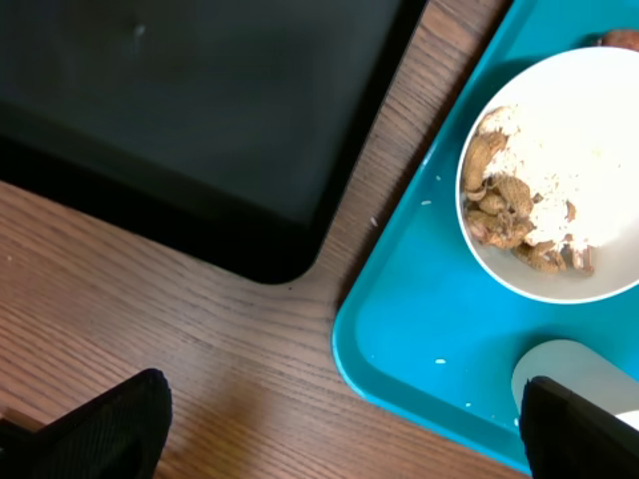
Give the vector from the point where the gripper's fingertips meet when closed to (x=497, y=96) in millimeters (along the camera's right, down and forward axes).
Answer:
(74, -98, 92)

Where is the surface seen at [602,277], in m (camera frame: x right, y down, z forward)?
(0.147, 0.020, 0.214)

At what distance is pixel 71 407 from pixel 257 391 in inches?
5.05

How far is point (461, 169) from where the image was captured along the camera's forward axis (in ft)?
0.659

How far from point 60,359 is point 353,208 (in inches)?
8.52

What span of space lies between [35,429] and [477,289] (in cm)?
31.2

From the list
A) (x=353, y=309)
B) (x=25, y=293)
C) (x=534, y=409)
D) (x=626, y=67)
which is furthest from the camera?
(x=25, y=293)

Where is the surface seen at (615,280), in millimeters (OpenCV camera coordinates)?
(150, 21, 209)

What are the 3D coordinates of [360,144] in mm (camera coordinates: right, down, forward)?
(21, -49, 222)

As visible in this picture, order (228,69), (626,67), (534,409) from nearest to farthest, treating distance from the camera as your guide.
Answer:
1. (534,409)
2. (626,67)
3. (228,69)

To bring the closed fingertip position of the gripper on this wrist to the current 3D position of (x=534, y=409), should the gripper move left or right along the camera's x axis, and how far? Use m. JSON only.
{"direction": "right", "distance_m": 0.040}

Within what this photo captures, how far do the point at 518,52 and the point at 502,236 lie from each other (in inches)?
3.91

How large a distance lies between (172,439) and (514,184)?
275 mm

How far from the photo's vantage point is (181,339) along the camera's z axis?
283 millimetres

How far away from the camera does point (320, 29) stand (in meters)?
0.228

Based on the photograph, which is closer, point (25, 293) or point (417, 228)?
point (417, 228)

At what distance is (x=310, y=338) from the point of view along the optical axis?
278 mm

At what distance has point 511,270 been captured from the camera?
0.216m

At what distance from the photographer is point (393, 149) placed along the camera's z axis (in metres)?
0.244

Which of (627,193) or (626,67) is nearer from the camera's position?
(626,67)

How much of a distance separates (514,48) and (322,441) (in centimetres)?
27.1

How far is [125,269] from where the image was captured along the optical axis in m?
0.273

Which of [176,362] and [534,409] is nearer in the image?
[534,409]

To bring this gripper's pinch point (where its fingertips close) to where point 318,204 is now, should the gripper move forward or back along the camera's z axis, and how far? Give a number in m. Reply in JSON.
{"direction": "forward", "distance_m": 0.155}

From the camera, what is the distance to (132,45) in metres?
0.237

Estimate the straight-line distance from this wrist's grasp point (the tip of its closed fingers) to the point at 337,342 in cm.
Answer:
16.7

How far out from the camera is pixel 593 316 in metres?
0.257
